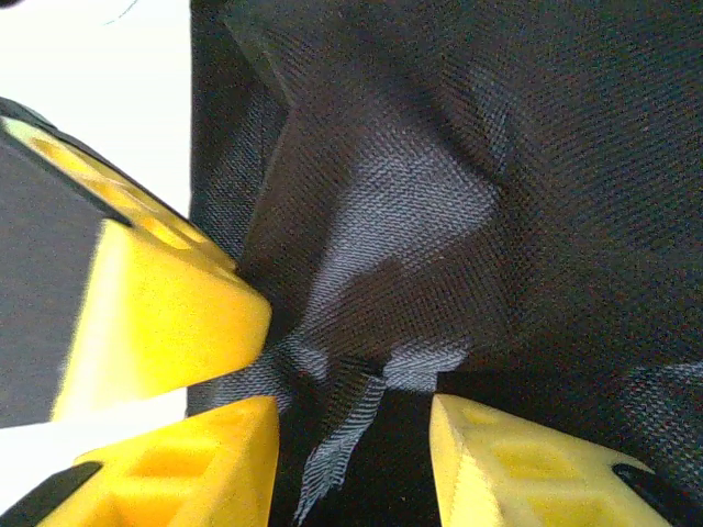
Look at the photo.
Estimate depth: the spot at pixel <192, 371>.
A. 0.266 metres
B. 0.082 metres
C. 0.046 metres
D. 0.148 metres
B. 0.082 metres
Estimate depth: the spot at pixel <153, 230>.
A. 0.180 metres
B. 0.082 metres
B. 0.082 metres
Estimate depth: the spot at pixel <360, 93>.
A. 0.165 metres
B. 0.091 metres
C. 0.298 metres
B. 0.091 metres
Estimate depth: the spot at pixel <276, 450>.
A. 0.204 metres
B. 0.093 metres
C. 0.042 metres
B. 0.093 metres
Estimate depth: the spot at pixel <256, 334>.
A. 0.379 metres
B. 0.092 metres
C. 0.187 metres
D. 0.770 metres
B. 0.092 metres
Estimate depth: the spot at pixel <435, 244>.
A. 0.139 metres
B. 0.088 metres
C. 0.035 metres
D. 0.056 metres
B. 0.088 metres
